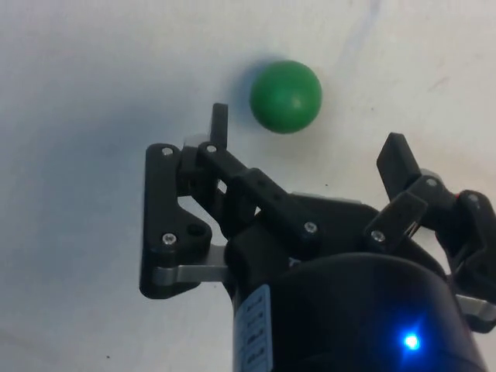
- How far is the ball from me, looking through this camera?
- 265 mm
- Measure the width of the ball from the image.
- 42 mm
